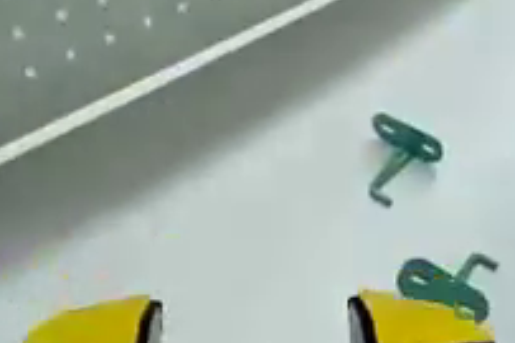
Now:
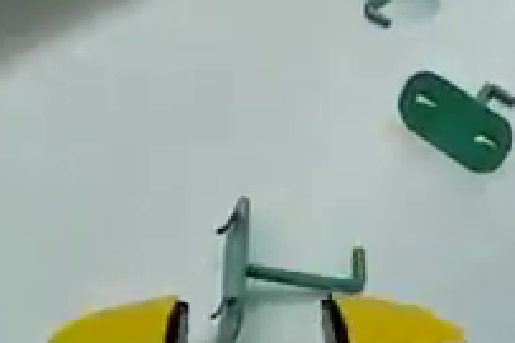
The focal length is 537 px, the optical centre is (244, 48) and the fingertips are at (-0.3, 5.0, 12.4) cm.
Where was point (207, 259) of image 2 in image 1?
out of view
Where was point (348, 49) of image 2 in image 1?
[354, 233]
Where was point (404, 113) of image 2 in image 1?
[401, 291]
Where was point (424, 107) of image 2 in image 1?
[418, 285]
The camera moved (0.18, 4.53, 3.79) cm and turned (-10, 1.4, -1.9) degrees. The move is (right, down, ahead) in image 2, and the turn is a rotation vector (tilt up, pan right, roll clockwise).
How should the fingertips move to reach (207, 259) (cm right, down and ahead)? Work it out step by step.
Same point in image 1: out of view, so can't triangulate
Depth by eye ≈ 15.3 cm
Right of the camera ≈ -1.1 cm
Down from the camera ≈ 6.4 cm
From the fingertips = (right, down, depth) - fingertips = (-1.1, 6.4, 15.3) - (-0.3, 5.0, 12.4) = (-0.8, 1.4, 2.9) cm
Between the fingers? no
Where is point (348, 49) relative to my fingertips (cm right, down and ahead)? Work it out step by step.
Same point in image 1: (354, 233)
Lens distortion: too large to triangulate
Depth by eye ≈ 21.9 cm
Right of the camera = (x - centre x) · depth / focal length = (348 - 244) · 21.9 / 537 = 4.2 cm
Down from the camera = (y - centre y) · depth / focal length = (49 - 48) · 21.9 / 537 = 0.0 cm
From the fingertips = (right, down, depth) - fingertips = (4.2, 0.0, 21.9) - (-0.3, 5.0, 12.4) = (4.5, -5.0, 9.5) cm
Between the fingers? no
